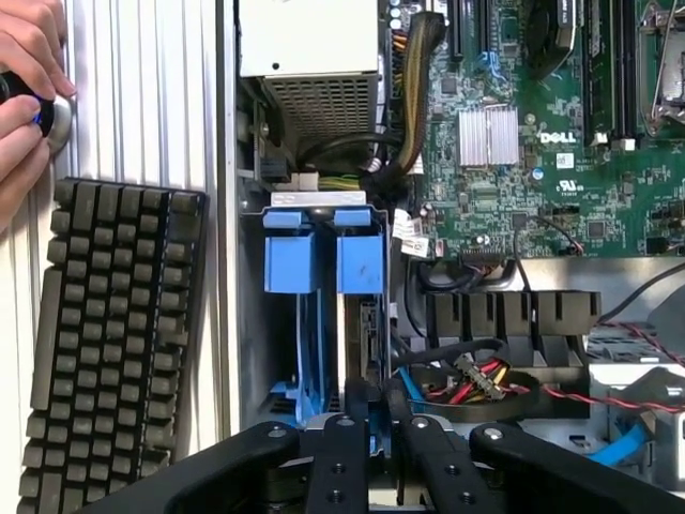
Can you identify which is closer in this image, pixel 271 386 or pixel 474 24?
pixel 271 386

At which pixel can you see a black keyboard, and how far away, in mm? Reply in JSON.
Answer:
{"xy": [108, 344], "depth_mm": 333}

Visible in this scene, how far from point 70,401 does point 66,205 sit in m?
0.160

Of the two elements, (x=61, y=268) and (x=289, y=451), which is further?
(x=61, y=268)

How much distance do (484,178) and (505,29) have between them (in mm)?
118

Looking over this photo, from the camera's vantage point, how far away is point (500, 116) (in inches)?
12.58

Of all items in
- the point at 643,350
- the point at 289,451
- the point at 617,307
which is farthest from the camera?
the point at 617,307

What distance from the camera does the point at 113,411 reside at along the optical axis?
0.335m

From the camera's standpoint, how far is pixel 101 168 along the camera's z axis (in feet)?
1.215

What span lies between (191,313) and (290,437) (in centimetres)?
27.3

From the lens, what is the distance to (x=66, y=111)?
0.368 meters

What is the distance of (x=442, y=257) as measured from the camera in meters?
0.331

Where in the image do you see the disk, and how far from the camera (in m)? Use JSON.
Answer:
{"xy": [344, 332], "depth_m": 0.204}

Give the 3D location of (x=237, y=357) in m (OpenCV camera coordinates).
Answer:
(-0.046, 0.042, 0.186)

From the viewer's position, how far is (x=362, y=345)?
202 mm

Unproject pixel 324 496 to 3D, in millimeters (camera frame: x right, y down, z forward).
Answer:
(-3, 42, 74)

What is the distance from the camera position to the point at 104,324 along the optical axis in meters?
0.337

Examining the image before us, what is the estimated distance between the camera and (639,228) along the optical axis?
12.67 inches

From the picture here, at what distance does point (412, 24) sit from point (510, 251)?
0.178 m
